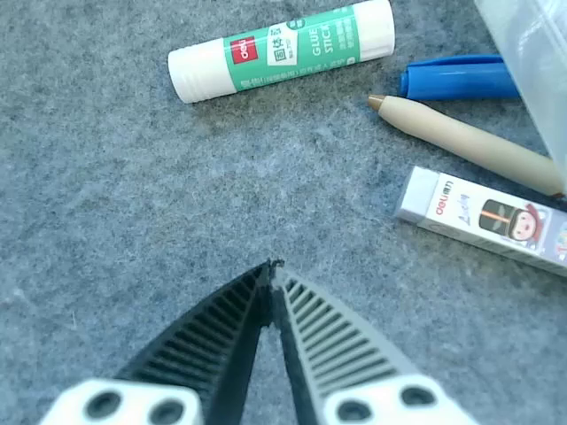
(1) Grasp planning: width of the blue pen seen at x=460, y=79?
Solution: 0.6in
(2) How far off is the blue pen seen at x=460, y=79 from whoever took this picture?
A. 3.0in
B. 5.8in
Solution: B.
